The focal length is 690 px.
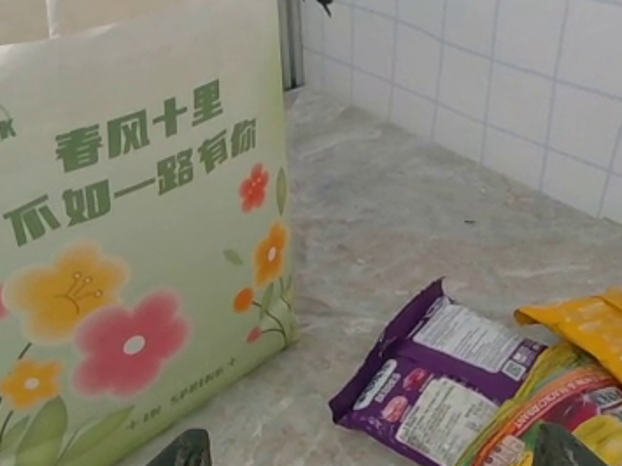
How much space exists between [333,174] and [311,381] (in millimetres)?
290

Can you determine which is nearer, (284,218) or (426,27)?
(284,218)

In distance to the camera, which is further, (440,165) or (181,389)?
(440,165)

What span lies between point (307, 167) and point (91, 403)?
404mm

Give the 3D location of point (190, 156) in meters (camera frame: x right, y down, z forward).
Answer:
(-0.059, -0.038, 0.344)

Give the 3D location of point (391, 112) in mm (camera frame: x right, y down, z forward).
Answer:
(100, -148, 841)

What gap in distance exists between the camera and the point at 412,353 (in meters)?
0.444

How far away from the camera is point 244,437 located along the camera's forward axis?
435mm

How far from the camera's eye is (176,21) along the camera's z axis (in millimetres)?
307

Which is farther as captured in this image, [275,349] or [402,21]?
[402,21]

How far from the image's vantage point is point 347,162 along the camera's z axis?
2.404 ft

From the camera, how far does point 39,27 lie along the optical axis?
0.403 metres

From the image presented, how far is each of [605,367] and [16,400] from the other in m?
0.324

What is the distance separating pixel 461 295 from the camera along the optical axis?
537mm

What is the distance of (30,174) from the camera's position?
294 millimetres

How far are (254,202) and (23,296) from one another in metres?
0.133

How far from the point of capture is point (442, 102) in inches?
30.07

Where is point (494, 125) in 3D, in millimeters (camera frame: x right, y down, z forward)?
(195, -114, 713)

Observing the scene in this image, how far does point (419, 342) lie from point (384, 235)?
179mm

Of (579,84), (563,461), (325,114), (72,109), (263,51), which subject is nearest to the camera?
(563,461)

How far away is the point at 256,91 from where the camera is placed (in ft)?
1.200

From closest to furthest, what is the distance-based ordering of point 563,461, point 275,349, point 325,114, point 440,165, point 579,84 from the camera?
point 563,461
point 275,349
point 579,84
point 440,165
point 325,114

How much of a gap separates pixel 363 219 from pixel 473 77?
0.687ft
